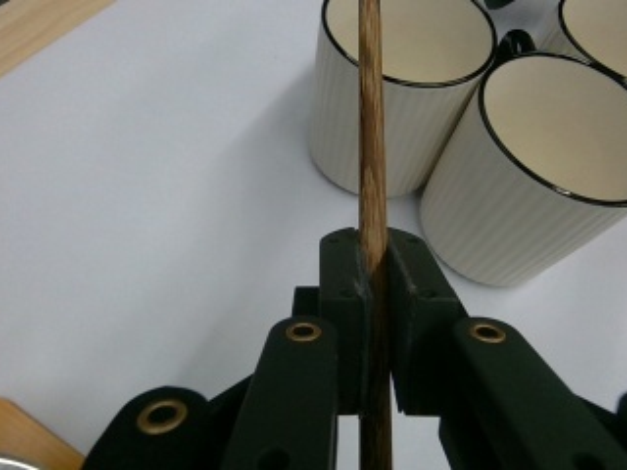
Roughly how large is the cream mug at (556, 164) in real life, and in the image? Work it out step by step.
True size ≈ 11.8 cm
Edge pixels: (493, 284), (604, 75)
Apparent size = √((604 − 493)² + (284 − 75)²) = 237 px
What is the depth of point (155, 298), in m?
0.223
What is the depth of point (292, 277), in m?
0.237
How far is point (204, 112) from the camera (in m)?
0.286
